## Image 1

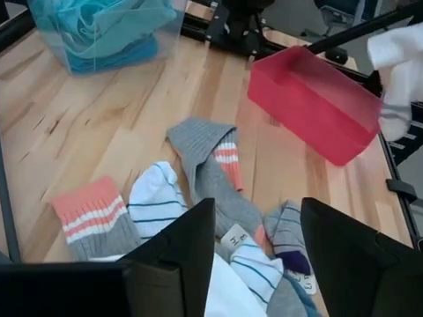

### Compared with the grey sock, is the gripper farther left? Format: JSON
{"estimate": false}

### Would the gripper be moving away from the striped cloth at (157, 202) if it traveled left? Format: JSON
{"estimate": false}

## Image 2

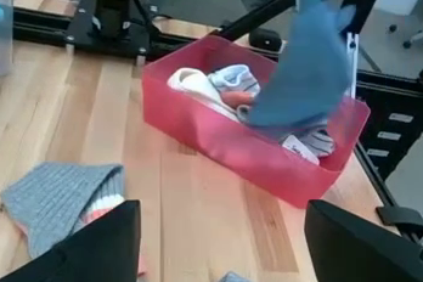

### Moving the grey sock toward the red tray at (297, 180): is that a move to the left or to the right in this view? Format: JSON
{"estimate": "right"}

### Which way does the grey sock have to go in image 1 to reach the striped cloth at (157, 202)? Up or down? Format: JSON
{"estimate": "down"}

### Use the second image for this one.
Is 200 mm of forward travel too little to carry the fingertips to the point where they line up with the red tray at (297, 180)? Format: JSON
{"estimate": true}

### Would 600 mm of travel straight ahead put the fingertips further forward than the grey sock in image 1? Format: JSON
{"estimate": true}

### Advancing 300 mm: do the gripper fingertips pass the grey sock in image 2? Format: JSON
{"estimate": true}

